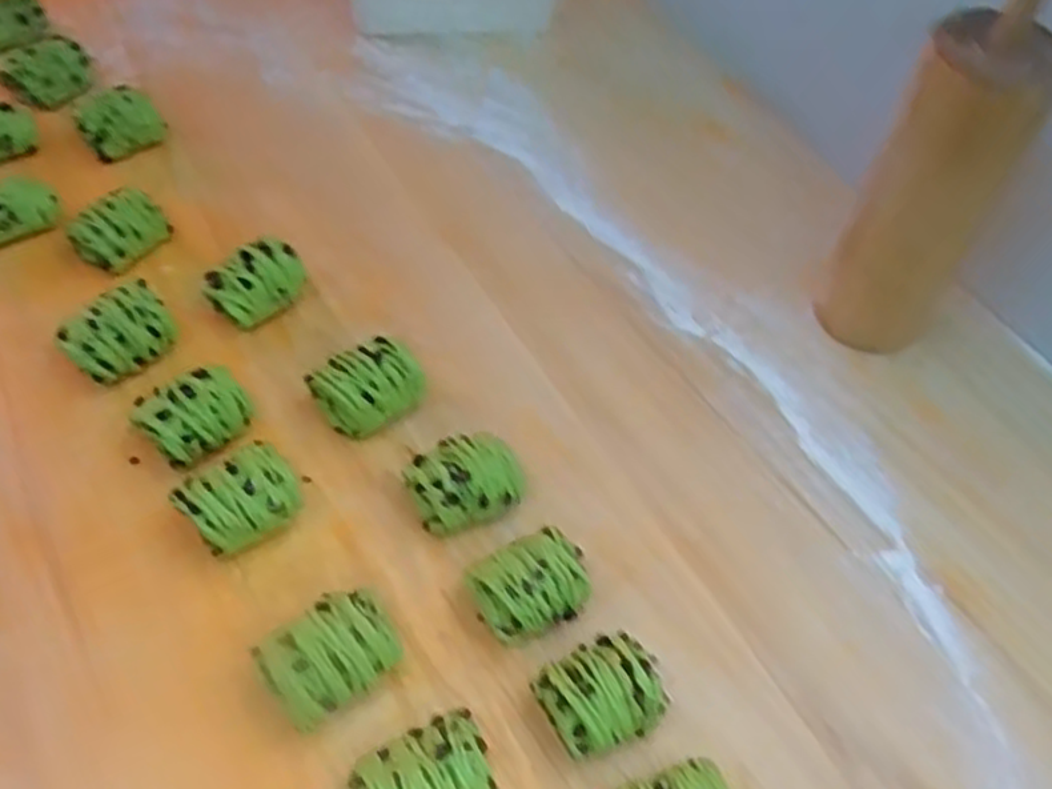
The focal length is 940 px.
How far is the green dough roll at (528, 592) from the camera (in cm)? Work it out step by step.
Edges: (477, 609), (583, 556)
Real size ≈ 7.3 cm
Size in the image = √((583 - 477)² + (609 - 556)²) = 119 px
Distance = focal length · real size / size in the image = 940 · 7.3 / 119 = 57.7 cm
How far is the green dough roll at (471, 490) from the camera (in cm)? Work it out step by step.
Edges: (414, 503), (516, 457)
Real size ≈ 7.4 cm
Size in the image = √((516 - 414)² + (503 - 457)²) = 112 px
Distance = focal length · real size / size in the image = 940 · 7.4 / 112 = 62.1 cm
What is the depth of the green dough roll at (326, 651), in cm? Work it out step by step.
Edges: (273, 691), (387, 615)
Real size ≈ 7.9 cm
Size in the image = √((387 - 273)² + (691 - 615)²) = 137 px
Distance = focal length · real size / size in the image = 940 · 7.9 / 137 = 54.2 cm
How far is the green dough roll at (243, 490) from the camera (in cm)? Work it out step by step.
Edges: (195, 525), (293, 468)
Real size ≈ 7.2 cm
Size in the image = √((293 - 195)² + (525 - 468)²) = 113 px
Distance = focal length · real size / size in the image = 940 · 7.2 / 113 = 59.9 cm
